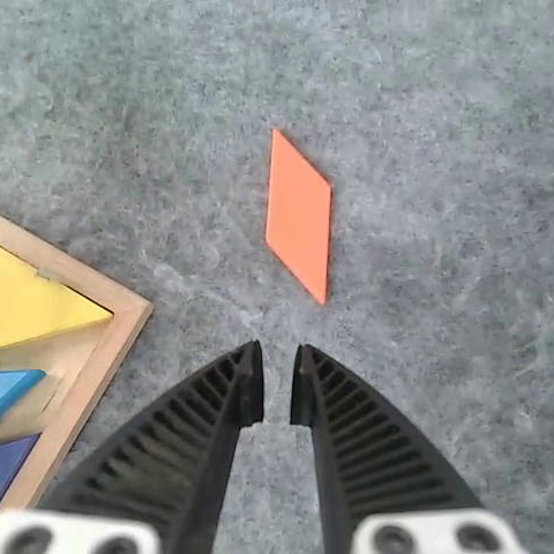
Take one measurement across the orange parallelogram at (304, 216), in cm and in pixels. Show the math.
Physical size ≈ 2.7 cm
Opposite edges: (265, 215), (331, 218)
Apparent size = √((331 − 265)² + (218 − 215)²) = 66 px
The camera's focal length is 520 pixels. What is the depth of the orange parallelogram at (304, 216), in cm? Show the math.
Depth = focal length × physical size ÷ apparent size = 520 × 2.7 ÷ 66 = 21.3 cm
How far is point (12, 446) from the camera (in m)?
0.198
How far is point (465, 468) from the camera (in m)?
0.201
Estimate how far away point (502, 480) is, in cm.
20.0
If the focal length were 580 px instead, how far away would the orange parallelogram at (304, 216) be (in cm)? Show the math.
Depth = focal length × physical size ÷ apparent size = 580 × 2.7 ÷ 66 = 23.7 cm
